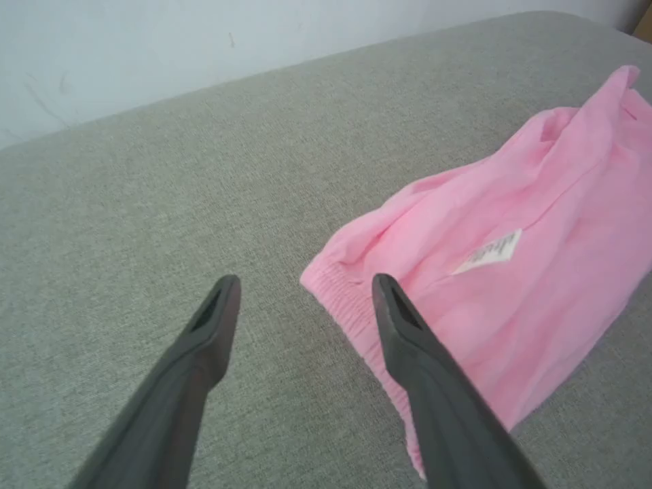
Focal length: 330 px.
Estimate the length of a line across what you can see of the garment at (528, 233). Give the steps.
Physical span ≈ 12.7 cm
Edges: (481, 160), (596, 340)
Span in the image = sqrt((596 - 481)^2 + (340 - 160)^2) = 214 px
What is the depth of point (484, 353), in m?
0.158
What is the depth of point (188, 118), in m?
0.316
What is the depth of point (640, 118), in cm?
26.4
